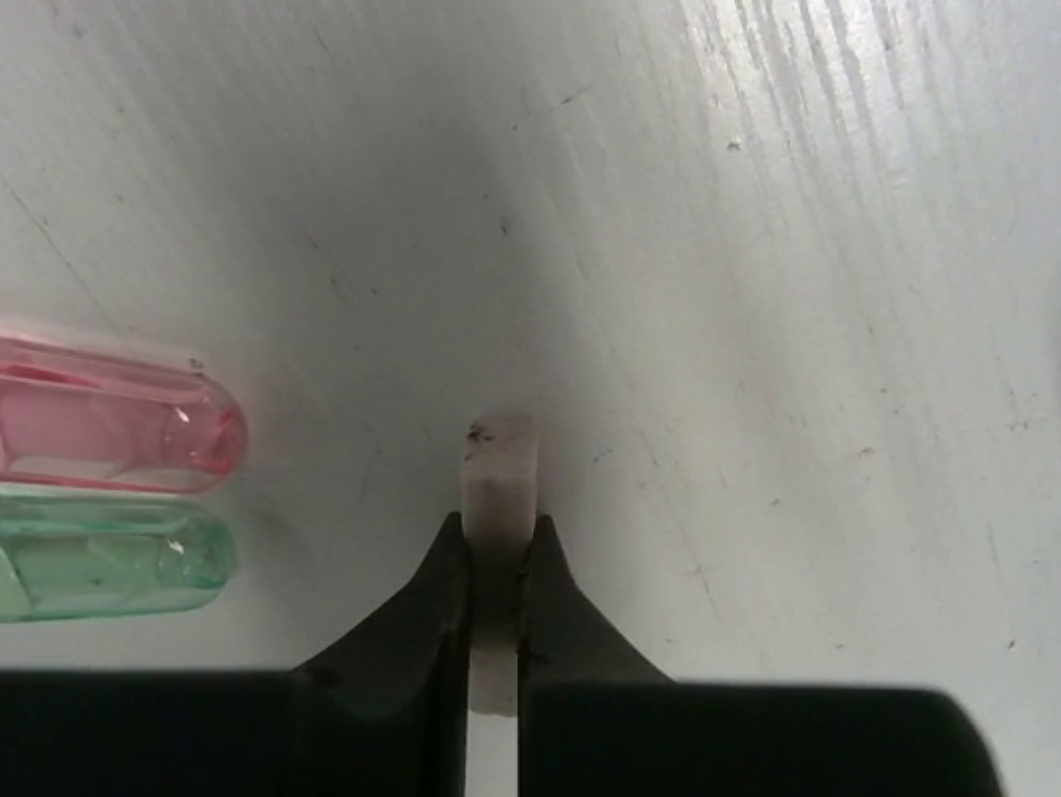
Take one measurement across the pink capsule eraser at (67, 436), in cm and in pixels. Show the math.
True size ≈ 2.4 cm
Opposite edges: (63, 485), (76, 350)
Size in the image = √((76 − 63)² + (485 − 350)²) = 136 px
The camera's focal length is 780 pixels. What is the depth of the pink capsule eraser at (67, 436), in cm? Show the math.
Distance from the camera = focal length × true size ÷ size in the image = 780 × 2.4 ÷ 136 = 13.8 cm
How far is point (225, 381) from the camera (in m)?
0.135
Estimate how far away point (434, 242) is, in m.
0.122
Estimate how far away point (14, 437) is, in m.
0.129
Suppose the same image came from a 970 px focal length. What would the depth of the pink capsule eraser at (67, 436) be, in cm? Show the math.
Distance from the camera = focal length × true size ÷ size in the image = 970 × 2.4 ÷ 136 = 17.1 cm
